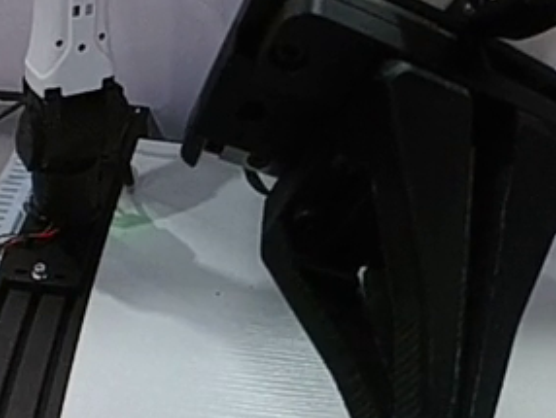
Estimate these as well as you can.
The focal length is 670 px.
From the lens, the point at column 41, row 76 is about 0.480 m away.
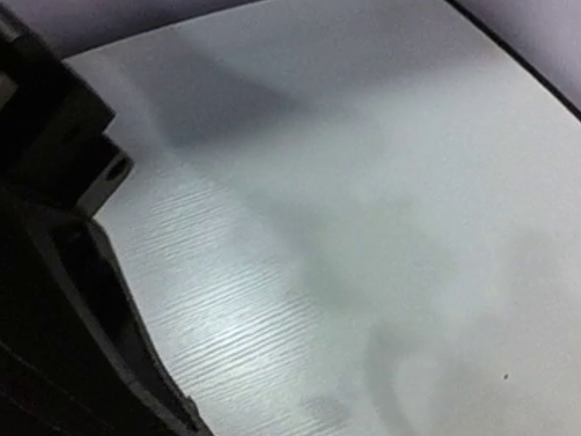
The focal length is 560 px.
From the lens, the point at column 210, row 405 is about 0.401 m away.
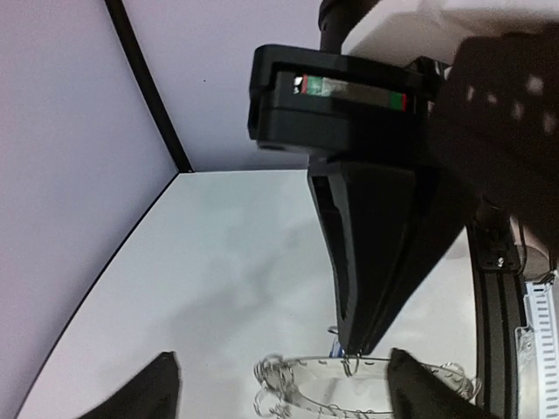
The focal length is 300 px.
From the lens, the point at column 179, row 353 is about 0.404 m away.
